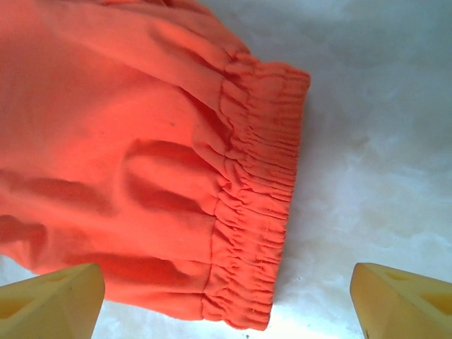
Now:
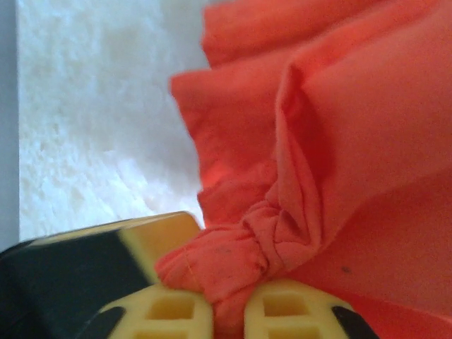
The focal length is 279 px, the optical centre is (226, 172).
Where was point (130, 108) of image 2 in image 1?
out of view
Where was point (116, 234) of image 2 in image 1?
moved
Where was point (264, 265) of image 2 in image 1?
moved
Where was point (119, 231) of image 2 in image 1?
moved
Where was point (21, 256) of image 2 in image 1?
moved
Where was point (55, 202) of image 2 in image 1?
out of view
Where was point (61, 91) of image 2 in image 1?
out of view
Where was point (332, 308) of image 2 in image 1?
on the gripper
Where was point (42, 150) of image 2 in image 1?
out of view
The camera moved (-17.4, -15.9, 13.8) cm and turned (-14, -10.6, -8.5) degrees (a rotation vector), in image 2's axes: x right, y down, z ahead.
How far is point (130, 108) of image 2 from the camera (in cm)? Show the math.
Same point in image 1: out of view, so can't triangulate
Depth by eye ~ 24.2 cm
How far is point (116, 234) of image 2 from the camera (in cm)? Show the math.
Same point in image 1: it moved, so can't triangulate
Depth by eye ~ 9.3 cm
